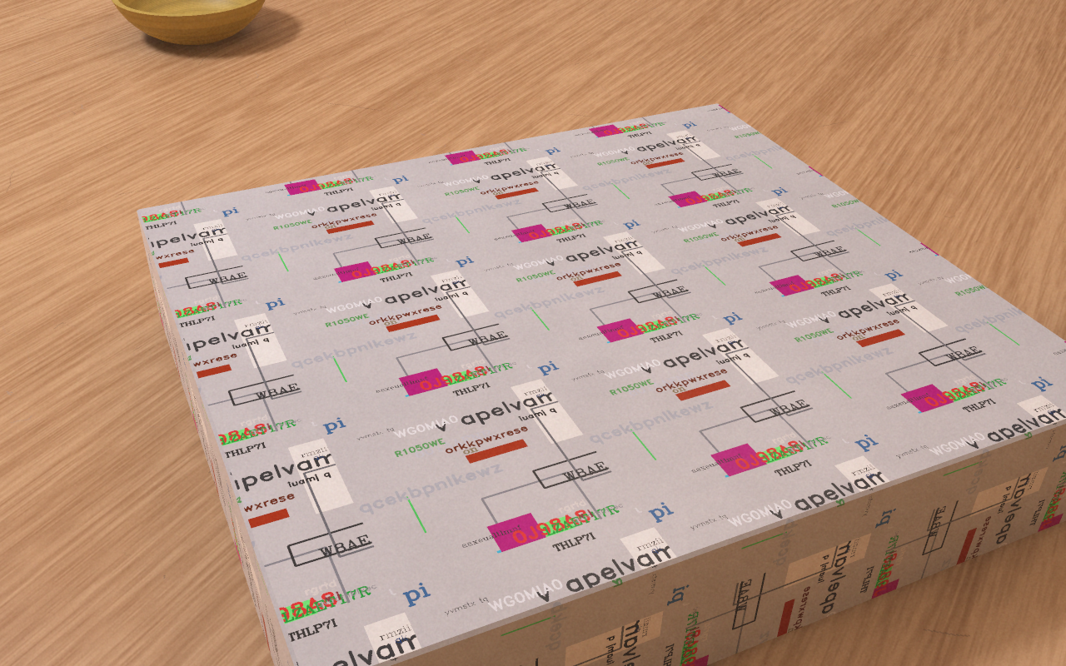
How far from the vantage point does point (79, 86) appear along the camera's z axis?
525 millimetres

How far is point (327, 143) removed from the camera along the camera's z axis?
479 millimetres

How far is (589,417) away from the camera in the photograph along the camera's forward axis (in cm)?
26.3

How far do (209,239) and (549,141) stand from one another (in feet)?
0.418

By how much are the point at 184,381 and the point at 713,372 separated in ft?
0.512

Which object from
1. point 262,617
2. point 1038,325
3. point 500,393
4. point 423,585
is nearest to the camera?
point 423,585

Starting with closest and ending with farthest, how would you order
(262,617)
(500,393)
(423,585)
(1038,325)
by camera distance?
(423,585) → (262,617) → (500,393) → (1038,325)

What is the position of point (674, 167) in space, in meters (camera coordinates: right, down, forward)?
(0.049, -0.057, 0.373)

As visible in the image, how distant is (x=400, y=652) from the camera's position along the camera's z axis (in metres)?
0.205

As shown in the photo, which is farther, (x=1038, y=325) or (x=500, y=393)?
(x=1038, y=325)

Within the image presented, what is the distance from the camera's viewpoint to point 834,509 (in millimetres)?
241

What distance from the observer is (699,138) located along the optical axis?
1.290 feet

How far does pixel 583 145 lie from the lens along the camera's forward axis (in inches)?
15.21

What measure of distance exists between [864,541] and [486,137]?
0.947 ft

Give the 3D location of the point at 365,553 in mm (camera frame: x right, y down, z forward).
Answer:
(-35, 46, 225)

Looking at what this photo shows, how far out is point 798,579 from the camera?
251 mm

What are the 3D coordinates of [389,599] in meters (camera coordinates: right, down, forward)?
(-0.029, 0.053, 0.215)

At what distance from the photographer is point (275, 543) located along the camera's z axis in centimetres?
22.7

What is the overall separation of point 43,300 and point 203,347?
0.124 meters

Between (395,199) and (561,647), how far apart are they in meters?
0.175

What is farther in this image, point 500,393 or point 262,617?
point 500,393

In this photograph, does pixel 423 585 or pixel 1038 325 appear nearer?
pixel 423 585

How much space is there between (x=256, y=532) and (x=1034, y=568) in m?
0.199
